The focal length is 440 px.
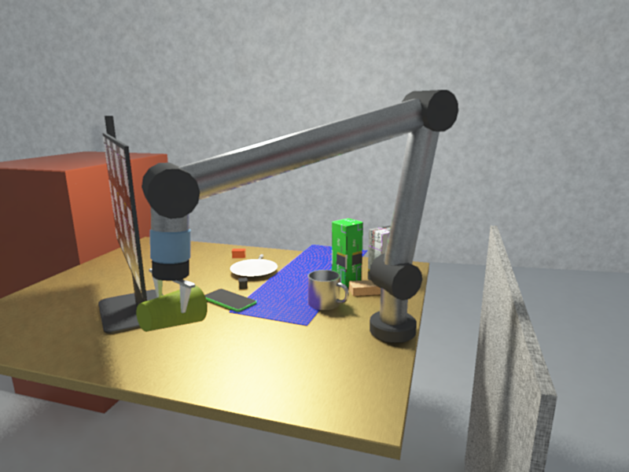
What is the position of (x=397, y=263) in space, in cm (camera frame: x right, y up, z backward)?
(18.8, -6.3, -100.7)

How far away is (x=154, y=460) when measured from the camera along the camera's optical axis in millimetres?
1750

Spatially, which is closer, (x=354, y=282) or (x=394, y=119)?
(x=394, y=119)

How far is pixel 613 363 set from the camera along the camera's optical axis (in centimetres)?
239.6

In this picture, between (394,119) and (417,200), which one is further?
(417,200)

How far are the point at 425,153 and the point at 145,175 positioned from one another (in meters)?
0.568

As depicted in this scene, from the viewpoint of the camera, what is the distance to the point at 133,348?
101.7 cm

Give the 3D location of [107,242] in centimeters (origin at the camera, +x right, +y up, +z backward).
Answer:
(-90.8, -2.9, -194.9)

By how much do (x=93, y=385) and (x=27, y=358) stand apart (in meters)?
0.211

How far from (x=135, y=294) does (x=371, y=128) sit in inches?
29.95

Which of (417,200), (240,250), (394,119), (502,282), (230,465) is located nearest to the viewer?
(394,119)

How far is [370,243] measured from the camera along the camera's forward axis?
137.6 cm

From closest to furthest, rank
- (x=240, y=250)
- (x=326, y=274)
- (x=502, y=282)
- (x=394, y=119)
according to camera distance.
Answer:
(x=394, y=119) → (x=502, y=282) → (x=326, y=274) → (x=240, y=250)

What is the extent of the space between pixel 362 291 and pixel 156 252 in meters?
0.676

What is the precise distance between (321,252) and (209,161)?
933 mm

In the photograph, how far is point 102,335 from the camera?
1.078 meters

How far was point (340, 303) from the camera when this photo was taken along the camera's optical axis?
47.36 inches

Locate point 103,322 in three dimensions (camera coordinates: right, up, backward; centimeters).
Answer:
(-53.1, -21.9, -111.9)

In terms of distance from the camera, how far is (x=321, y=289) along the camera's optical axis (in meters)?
1.184

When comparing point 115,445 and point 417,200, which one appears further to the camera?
point 115,445

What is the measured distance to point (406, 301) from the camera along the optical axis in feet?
3.427

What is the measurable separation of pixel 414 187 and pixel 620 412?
71.04 inches

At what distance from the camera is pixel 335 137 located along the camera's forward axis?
2.815ft
